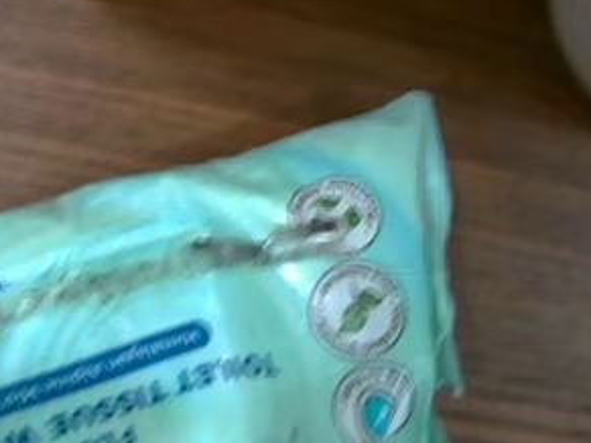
Operator: Which one's further back, point column 464, row 53 or the wipes packet at column 151, row 378?
A) point column 464, row 53
B) the wipes packet at column 151, row 378
Robot: A) point column 464, row 53
Operator: Let me know the depth of point column 122, row 326.
A) 5.9 cm
B) 11.2 cm
Robot: B) 11.2 cm
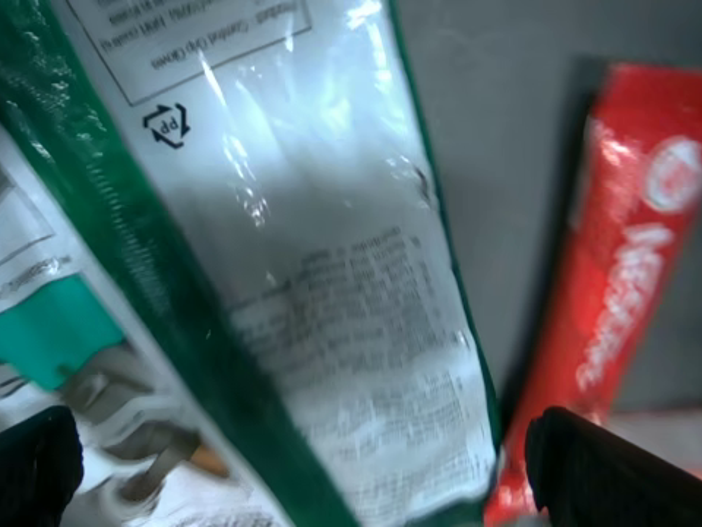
Operator: Which one's further back, the shiny red wrapper at column 644, row 233 or point column 490, row 385?
A) the shiny red wrapper at column 644, row 233
B) point column 490, row 385
Robot: B) point column 490, row 385
Operator: Let me know the depth of point column 161, row 480.
A) 112.0 cm
B) 28.4 cm
C) 14.3 cm
D) 56.4 cm
Robot: C) 14.3 cm
